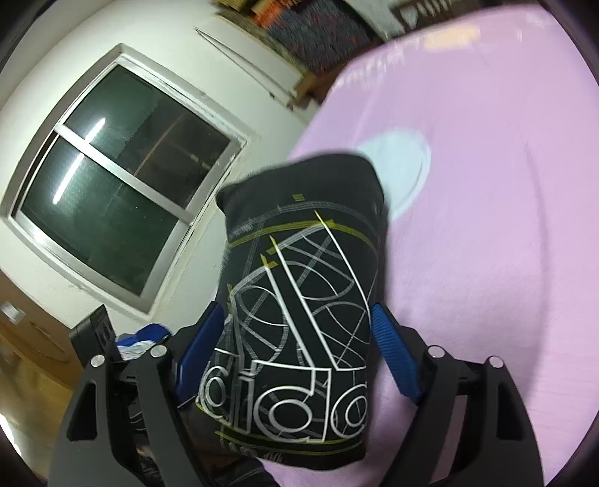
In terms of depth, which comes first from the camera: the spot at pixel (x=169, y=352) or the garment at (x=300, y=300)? The spot at pixel (x=169, y=352).
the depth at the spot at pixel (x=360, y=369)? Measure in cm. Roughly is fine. 11 centimeters.
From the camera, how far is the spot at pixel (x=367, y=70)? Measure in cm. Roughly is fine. 45 centimeters.
